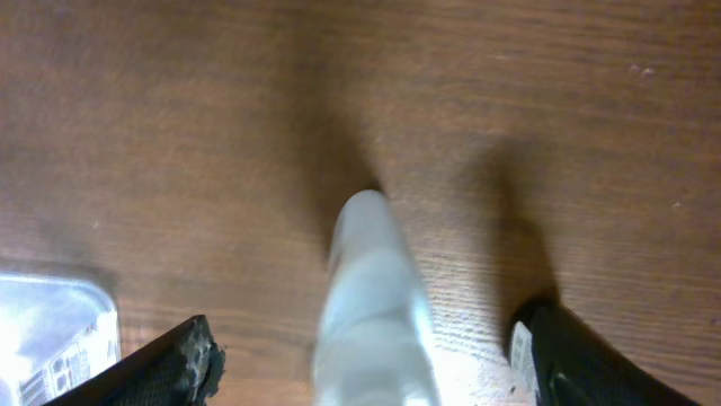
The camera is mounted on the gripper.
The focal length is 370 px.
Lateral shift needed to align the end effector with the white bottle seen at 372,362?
0.004 m right

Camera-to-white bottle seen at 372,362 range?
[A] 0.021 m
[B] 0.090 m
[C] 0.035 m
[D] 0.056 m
[B] 0.090 m

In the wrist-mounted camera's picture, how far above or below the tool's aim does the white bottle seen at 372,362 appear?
0.002 m down

